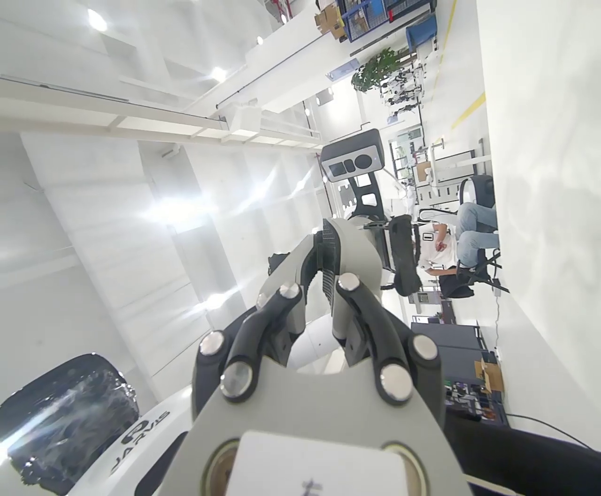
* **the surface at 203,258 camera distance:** 4.6 metres
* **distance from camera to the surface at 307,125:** 6.5 metres
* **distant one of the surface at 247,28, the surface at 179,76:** the surface at 247,28
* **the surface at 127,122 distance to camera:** 3.7 metres
